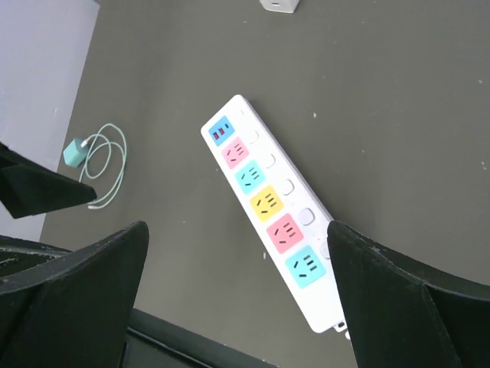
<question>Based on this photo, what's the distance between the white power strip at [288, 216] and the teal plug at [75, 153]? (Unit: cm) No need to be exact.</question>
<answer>The distance is about 48 cm.</answer>
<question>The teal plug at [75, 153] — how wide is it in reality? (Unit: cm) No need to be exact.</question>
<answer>Looks like 5 cm.</answer>
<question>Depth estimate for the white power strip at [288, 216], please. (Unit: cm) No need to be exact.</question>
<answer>Roughly 34 cm from the viewpoint.</answer>
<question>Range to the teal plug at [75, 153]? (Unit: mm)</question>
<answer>Maybe 603 mm.</answer>
